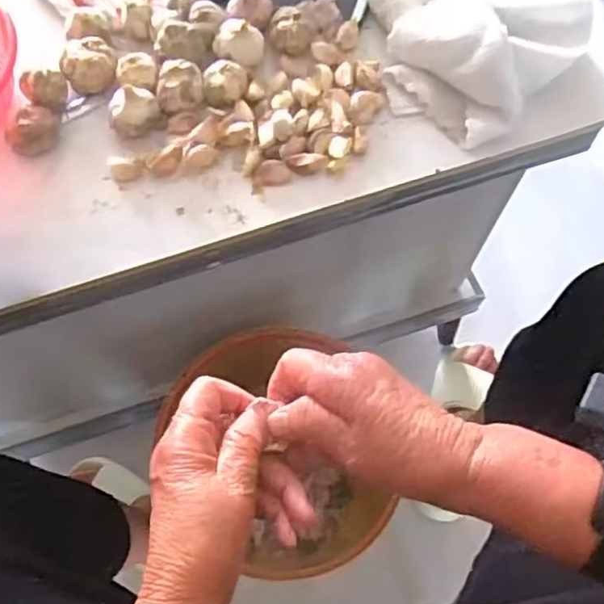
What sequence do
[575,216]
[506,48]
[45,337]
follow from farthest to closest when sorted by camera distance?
[575,216], [45,337], [506,48]

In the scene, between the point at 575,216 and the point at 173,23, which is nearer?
the point at 173,23

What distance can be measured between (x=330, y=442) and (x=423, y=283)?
48.2cm

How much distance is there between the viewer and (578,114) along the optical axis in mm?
507

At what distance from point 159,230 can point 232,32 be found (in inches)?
6.64

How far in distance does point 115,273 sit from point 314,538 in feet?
1.69

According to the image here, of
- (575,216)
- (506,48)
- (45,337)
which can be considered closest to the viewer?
(506,48)

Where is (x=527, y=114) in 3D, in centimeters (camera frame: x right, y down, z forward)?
(16.8, -14.0, 49.5)

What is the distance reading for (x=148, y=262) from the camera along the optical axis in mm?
465

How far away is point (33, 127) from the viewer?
47.9 centimetres

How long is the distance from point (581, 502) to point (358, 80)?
356mm

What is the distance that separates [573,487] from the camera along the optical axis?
295mm

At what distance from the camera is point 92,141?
1.658 ft

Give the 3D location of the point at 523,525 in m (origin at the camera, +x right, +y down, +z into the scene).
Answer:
(0.103, 0.105, 0.299)

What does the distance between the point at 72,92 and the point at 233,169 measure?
153 mm

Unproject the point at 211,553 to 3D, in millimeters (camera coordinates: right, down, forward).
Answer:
(-42, 118, 288)

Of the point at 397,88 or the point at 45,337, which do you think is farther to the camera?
the point at 45,337

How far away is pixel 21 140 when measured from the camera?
48.4cm

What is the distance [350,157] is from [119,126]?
180 mm

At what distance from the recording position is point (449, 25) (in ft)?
1.63

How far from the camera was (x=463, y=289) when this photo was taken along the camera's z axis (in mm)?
823

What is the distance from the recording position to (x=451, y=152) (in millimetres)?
499

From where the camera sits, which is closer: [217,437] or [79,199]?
[217,437]
